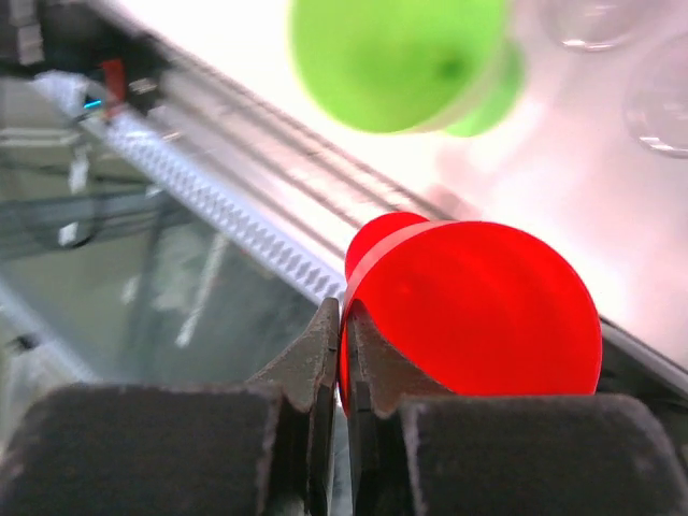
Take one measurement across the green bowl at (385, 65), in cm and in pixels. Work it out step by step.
Physical size ≈ 7.7 cm
Edges: (296, 66), (495, 66)
Apparent size = 495 - 296 = 199 px
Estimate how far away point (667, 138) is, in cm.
25.4
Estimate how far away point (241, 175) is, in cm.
39.7
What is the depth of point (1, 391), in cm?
72.9
